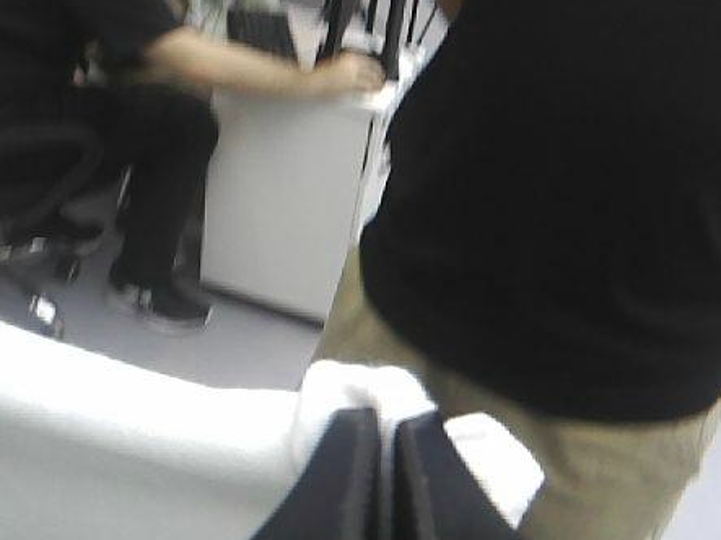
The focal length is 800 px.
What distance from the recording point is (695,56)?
512 mm

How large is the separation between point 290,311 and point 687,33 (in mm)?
1692

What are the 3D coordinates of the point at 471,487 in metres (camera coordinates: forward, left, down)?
(0.094, -0.013, 0.025)

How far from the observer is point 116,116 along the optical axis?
1663 millimetres

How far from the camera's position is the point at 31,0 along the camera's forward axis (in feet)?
4.370

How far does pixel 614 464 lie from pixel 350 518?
2.083 feet

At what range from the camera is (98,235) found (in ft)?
6.940

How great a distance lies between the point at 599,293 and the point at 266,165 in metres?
1.402

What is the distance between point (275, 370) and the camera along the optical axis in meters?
1.963

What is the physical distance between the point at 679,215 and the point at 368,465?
513 mm

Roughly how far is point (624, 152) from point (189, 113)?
4.451ft

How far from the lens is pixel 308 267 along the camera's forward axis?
2.036 meters

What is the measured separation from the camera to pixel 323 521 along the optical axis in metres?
0.086

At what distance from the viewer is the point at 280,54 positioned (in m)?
1.869

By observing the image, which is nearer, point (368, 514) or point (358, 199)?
point (368, 514)

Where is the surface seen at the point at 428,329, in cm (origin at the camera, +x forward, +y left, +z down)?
(69.5, -5.9, 5.1)

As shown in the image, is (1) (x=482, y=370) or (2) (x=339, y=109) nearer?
(1) (x=482, y=370)

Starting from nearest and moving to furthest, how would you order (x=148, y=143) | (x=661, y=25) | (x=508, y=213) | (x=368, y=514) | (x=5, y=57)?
(x=368, y=514) → (x=661, y=25) → (x=508, y=213) → (x=5, y=57) → (x=148, y=143)

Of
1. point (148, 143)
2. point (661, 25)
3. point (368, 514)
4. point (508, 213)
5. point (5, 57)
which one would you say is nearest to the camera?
point (368, 514)

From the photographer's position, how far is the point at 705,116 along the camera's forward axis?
52.2 cm

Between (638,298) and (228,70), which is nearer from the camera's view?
(638,298)

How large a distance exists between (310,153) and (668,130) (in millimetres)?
1395

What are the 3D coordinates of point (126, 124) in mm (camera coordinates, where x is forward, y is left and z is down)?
(1677, 486, -303)
